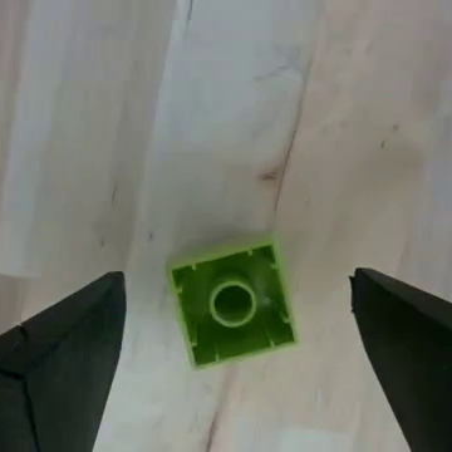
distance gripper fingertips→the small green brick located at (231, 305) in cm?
1.4 cm
